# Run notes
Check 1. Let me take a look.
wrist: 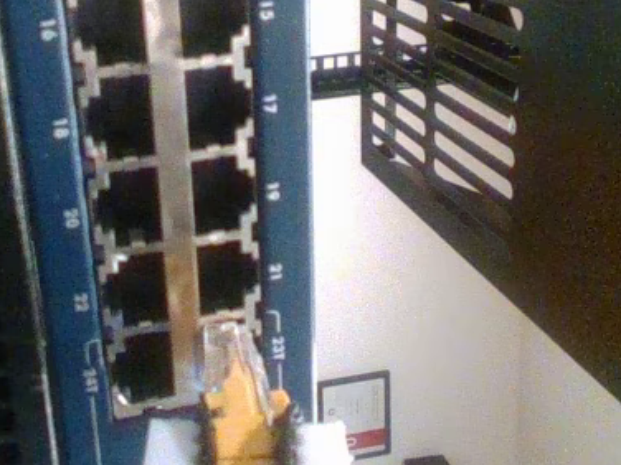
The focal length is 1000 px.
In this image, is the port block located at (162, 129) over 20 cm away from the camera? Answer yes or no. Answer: no
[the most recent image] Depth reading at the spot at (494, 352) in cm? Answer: 459 cm
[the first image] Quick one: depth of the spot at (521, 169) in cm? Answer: 42 cm
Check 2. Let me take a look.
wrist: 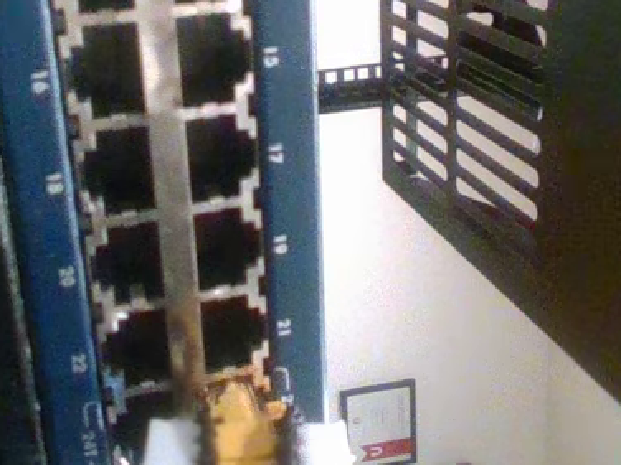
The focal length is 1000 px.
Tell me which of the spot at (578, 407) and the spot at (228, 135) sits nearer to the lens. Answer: the spot at (228, 135)
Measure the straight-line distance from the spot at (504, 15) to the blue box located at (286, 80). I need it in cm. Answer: 32 cm
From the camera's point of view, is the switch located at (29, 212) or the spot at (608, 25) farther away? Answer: the spot at (608, 25)
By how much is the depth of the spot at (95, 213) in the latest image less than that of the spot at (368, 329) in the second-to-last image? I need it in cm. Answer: 422 cm
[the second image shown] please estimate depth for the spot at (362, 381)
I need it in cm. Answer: 437 cm
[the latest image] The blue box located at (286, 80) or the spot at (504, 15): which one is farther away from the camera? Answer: the spot at (504, 15)
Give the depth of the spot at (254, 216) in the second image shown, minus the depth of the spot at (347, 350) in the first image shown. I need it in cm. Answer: -423 cm
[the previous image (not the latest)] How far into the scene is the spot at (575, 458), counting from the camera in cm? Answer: 422 cm
